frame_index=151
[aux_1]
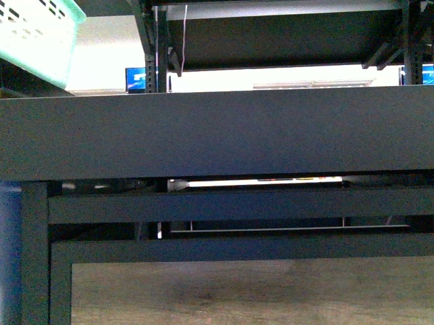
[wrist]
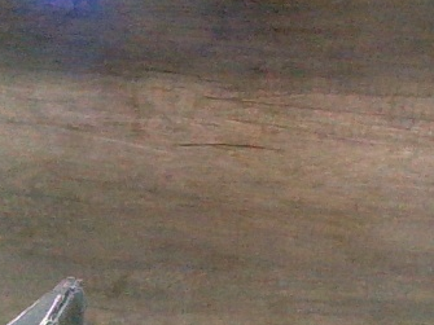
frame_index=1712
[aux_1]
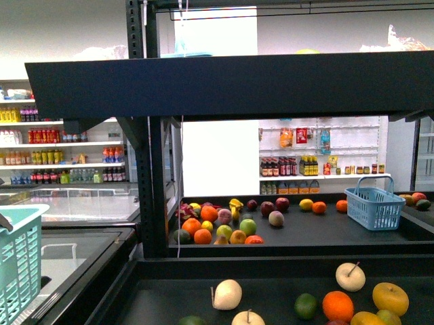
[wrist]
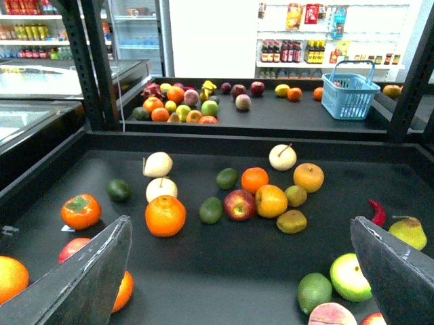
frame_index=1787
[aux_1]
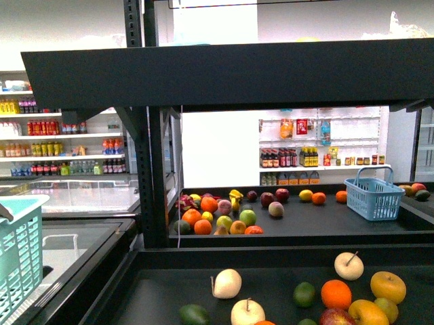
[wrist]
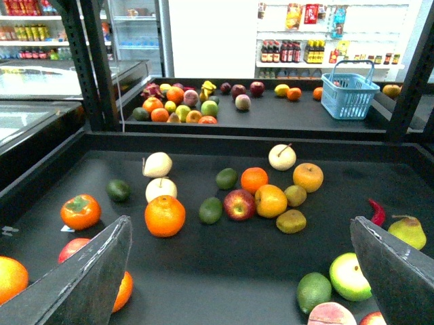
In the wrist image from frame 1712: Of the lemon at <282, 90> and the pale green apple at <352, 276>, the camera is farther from the lemon.
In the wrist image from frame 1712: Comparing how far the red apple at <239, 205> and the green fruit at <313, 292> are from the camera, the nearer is the green fruit.
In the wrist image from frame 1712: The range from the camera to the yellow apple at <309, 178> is 32.0 inches.
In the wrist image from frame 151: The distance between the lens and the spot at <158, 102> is 15.7 inches.
